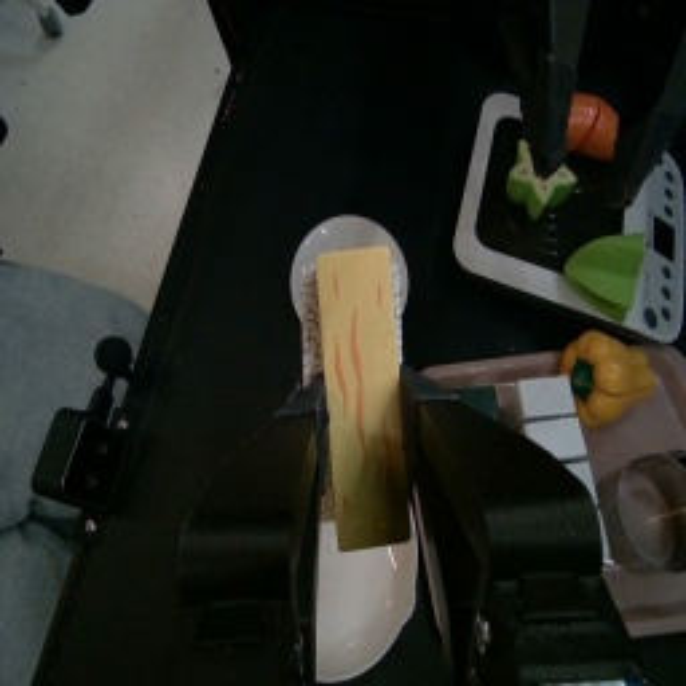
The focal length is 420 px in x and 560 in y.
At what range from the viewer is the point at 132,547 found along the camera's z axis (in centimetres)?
28.7

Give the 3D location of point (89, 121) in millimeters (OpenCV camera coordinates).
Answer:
(-737, -474, 1202)

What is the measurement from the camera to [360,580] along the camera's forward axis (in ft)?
0.900

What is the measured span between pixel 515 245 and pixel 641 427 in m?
0.136

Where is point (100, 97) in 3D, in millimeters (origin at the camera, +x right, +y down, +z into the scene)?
(-727, -542, 1237)

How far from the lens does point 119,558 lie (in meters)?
0.285

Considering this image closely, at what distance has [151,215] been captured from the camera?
1.088 metres

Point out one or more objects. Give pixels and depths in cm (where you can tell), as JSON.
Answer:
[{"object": "sponge", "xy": [363, 376]}, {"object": "pan", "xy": [349, 234], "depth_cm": 36.5}]

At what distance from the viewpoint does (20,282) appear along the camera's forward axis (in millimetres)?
497

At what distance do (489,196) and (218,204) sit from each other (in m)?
0.237

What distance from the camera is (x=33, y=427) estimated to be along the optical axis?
1.431ft

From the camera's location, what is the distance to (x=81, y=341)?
1.544 ft

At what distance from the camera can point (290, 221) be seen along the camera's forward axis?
37.8 centimetres

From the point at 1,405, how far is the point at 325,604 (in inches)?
15.66

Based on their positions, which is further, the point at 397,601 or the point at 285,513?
the point at 397,601

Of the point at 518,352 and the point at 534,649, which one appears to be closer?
the point at 534,649

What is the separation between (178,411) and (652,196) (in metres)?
0.401

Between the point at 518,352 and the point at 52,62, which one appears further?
the point at 52,62
